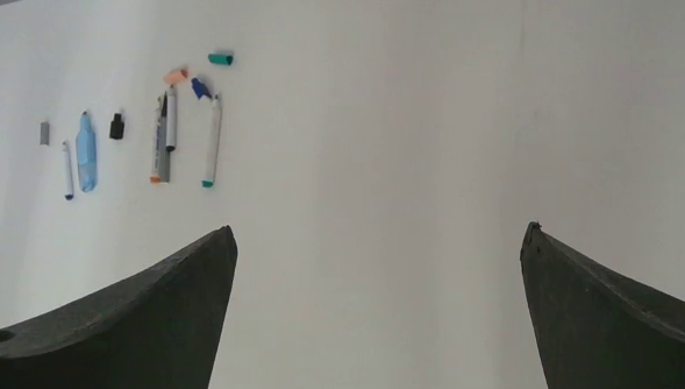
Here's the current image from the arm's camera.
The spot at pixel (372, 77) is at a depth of 20.2 inches.
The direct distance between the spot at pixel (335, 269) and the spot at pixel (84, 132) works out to 16.7 inches.
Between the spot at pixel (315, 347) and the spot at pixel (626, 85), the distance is 14.4 inches.
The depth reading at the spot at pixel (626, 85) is 15.7 inches.
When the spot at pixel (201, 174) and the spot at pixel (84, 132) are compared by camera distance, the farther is the spot at pixel (84, 132).
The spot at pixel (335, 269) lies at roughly 19.5 inches from the camera.
